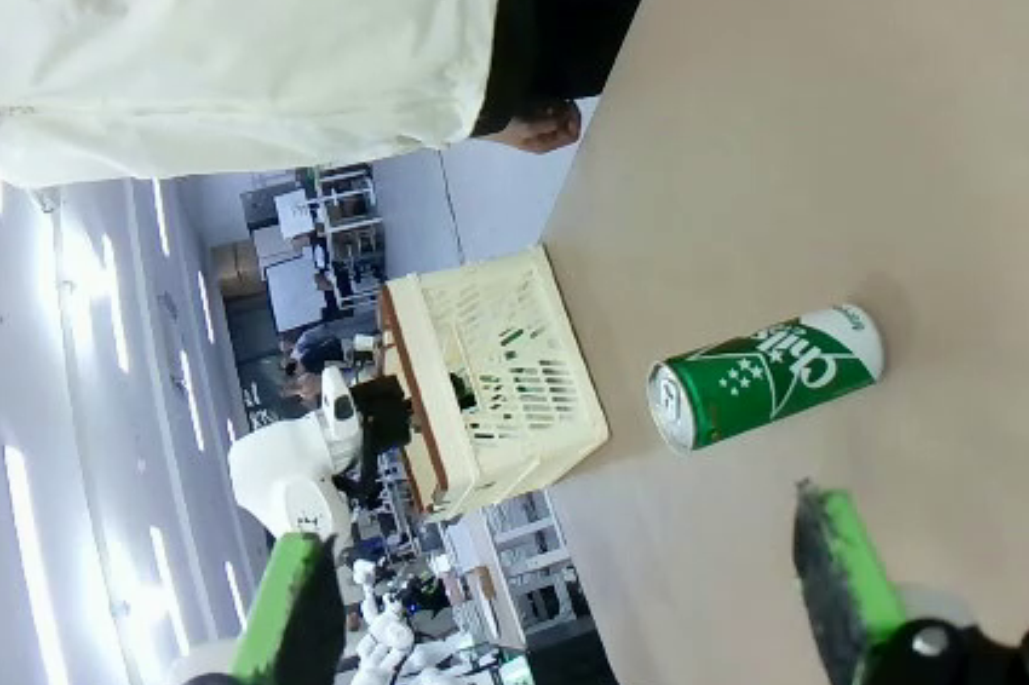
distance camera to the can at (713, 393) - 45.0 cm.
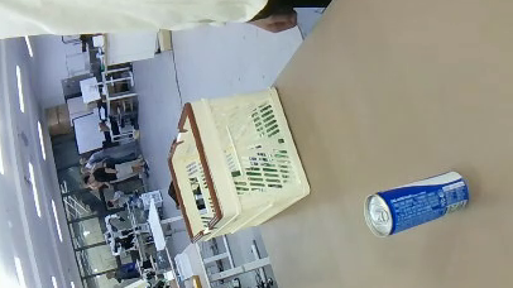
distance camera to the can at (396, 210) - 52.4 cm.
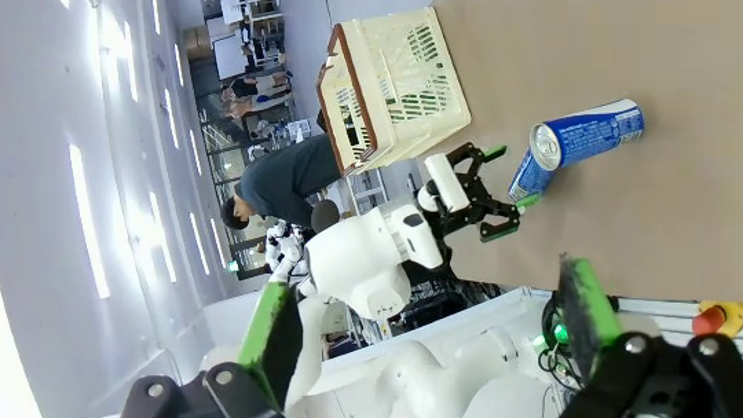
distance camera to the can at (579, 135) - 53.0 cm.
